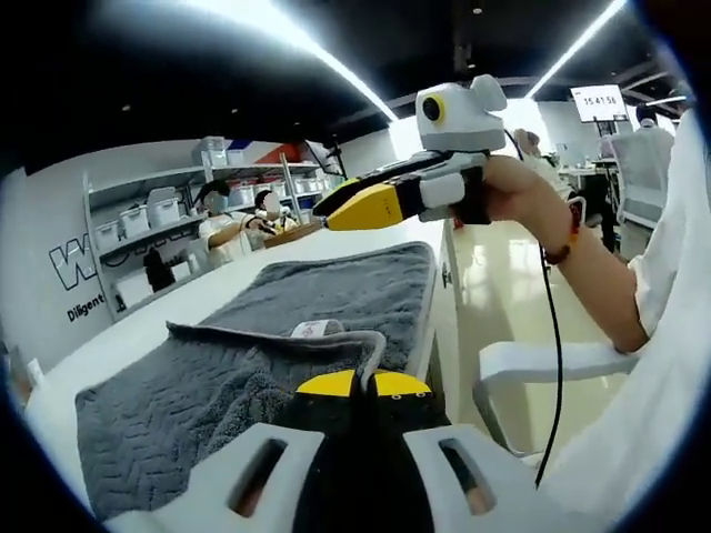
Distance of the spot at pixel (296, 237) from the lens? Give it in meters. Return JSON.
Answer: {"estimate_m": 1.235}
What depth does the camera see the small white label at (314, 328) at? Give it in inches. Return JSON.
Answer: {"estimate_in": 6.6}
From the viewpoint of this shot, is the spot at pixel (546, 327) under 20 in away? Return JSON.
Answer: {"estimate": false}
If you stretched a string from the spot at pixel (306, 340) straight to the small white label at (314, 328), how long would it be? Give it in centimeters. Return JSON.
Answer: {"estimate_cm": 1.6}
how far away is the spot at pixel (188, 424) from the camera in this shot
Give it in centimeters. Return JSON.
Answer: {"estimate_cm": 9.3}
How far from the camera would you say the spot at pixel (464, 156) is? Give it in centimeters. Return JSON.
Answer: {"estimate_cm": 15.8}
